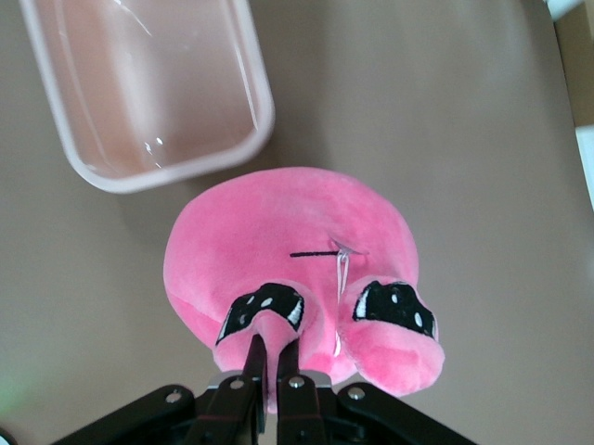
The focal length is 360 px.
In this photo, of the spot at pixel (401,427) and the spot at pixel (32,265), the more distant one is the spot at pixel (32,265).
The spot at pixel (27,387) and the spot at pixel (401,427) sit about 0.685 metres from each other.
Along the camera's viewing axis, the spot at pixel (27,387) is 0.562 metres out.
Taking depth into account, the spot at pixel (454,228) and the spot at pixel (32,265) are 0.644 metres apart.
In this image, the depth of the spot at pixel (454,228) is roughly 0.532 metres.
